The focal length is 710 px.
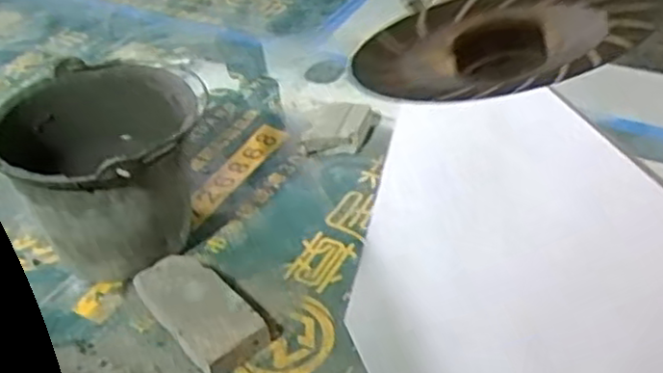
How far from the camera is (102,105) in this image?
1173mm

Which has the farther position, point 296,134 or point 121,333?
point 296,134

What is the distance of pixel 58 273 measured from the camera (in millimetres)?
1128

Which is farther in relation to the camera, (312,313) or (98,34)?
(98,34)

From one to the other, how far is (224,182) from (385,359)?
549mm

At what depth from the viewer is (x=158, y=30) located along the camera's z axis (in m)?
1.746

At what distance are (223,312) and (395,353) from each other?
0.295m

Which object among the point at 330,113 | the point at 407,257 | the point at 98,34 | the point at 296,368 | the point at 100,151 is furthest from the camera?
the point at 98,34

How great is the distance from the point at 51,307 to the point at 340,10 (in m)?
1.046

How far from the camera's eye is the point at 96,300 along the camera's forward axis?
107.9 centimetres

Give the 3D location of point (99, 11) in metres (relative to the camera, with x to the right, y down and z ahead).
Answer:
(-0.593, -0.448, 1.808)

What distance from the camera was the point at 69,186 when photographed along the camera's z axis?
0.940 m

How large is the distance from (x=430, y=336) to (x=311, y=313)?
31.1cm

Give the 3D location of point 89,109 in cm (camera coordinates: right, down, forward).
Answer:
(-40.0, -12.8, 117.2)

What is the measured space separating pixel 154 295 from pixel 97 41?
90.7 centimetres

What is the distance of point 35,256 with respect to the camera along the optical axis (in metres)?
1.180

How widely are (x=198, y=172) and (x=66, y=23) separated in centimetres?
70.8

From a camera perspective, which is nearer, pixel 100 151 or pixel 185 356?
pixel 185 356

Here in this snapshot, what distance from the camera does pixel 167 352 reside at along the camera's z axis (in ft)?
3.277

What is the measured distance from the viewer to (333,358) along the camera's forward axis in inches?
39.03

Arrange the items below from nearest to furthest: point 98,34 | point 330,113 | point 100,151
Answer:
1. point 100,151
2. point 330,113
3. point 98,34

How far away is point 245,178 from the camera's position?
1315 millimetres

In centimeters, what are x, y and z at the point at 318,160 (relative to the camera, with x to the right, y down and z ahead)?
(-2.4, -4.9, 134.1)
